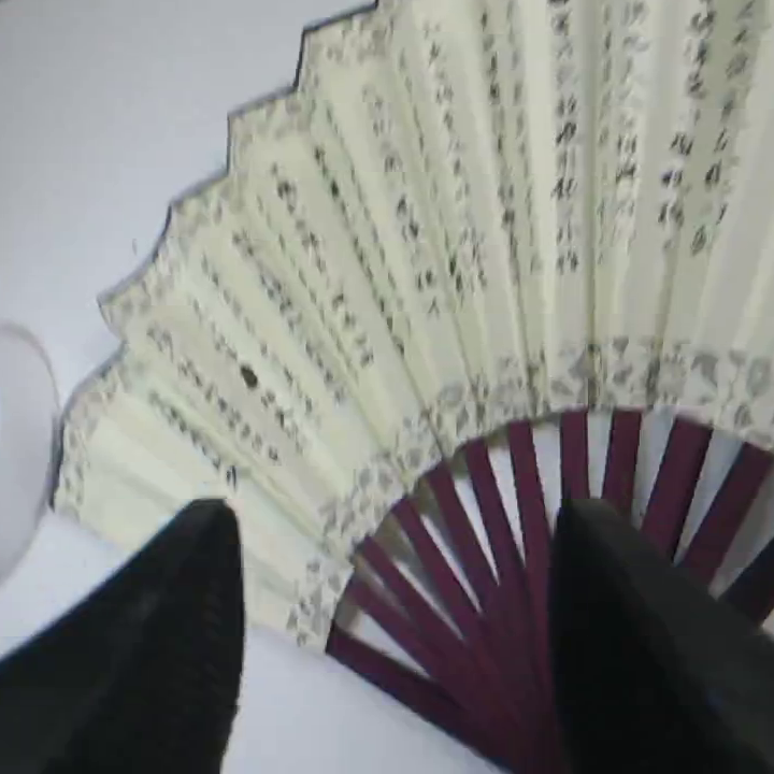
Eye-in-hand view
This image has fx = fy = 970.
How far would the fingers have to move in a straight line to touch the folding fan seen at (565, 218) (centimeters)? 21.3 cm in a straight line.
